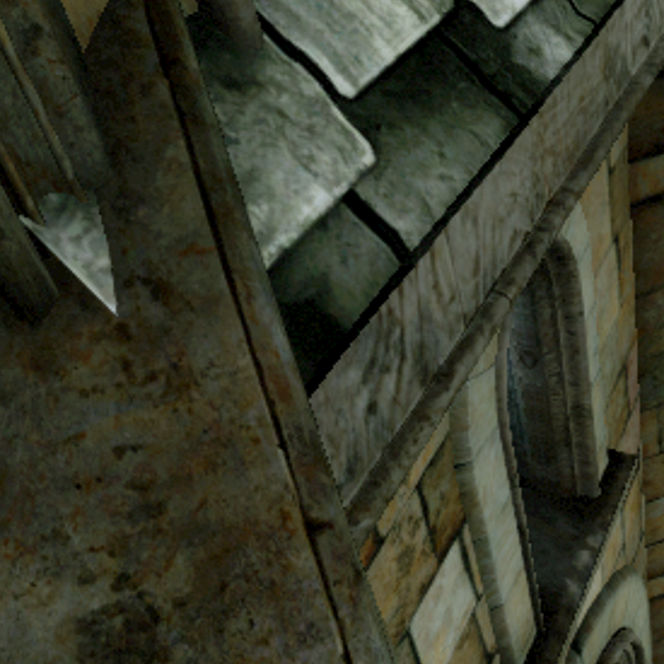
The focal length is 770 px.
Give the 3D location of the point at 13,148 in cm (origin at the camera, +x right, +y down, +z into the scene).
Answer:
(-42, -24, 99)

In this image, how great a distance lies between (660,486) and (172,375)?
5.27 meters

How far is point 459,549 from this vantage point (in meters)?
2.94

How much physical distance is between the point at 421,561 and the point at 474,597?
0.60 meters

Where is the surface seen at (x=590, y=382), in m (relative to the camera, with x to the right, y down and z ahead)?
(1.21, 0.22, 3.73)

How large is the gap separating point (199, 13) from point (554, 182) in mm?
1267

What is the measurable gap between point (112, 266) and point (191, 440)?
0.27 metres

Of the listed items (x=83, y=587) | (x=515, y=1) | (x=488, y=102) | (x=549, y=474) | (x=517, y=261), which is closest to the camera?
(x=83, y=587)

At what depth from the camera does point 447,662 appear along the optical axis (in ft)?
9.94

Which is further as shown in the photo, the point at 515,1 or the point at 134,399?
the point at 515,1

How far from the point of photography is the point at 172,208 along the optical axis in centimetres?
107

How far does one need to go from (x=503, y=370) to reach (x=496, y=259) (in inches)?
36.3

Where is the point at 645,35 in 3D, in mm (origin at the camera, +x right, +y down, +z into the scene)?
(1120, -1073, 2729)

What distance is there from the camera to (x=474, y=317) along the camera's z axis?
191 cm

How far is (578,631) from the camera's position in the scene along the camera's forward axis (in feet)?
15.1

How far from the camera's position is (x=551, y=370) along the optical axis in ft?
12.2

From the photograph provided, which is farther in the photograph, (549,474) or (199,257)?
(549,474)

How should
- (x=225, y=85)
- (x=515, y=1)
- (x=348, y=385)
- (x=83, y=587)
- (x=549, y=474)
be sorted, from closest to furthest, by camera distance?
1. (x=83, y=587)
2. (x=225, y=85)
3. (x=348, y=385)
4. (x=515, y=1)
5. (x=549, y=474)

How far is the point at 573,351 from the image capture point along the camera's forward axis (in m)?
3.62

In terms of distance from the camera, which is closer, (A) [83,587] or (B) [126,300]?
(A) [83,587]

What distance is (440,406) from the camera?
1733 mm

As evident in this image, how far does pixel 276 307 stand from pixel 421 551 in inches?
70.7

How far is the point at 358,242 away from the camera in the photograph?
1302mm
